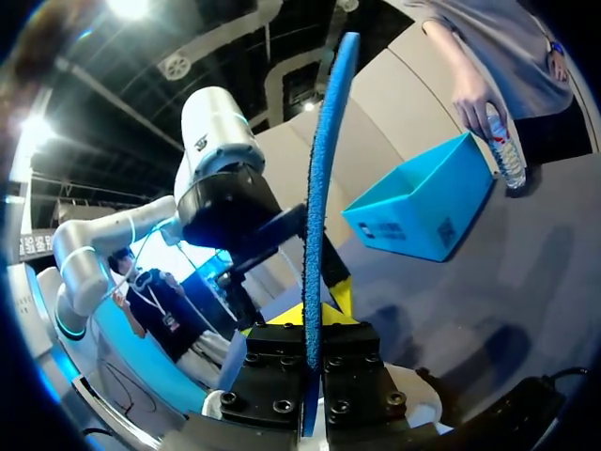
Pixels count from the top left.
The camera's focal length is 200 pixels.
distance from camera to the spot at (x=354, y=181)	200.8 cm
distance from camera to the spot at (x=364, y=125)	198.6 cm
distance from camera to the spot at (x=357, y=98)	191.3 cm
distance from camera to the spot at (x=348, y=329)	8.0 cm
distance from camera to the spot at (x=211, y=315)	170.7 cm
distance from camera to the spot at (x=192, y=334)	100.9 cm
